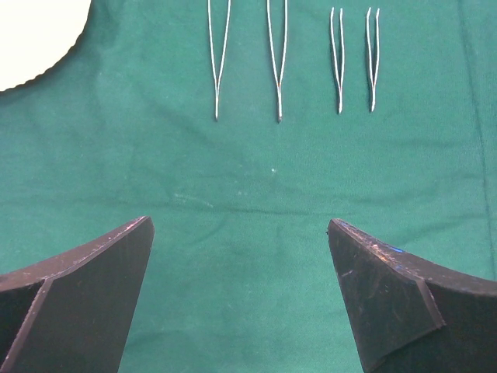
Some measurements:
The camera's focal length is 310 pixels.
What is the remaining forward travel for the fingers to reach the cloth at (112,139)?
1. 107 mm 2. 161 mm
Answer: 1
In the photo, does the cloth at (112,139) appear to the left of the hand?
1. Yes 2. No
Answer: 1
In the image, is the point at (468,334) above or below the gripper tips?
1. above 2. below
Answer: 2
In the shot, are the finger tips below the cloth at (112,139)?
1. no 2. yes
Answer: 2
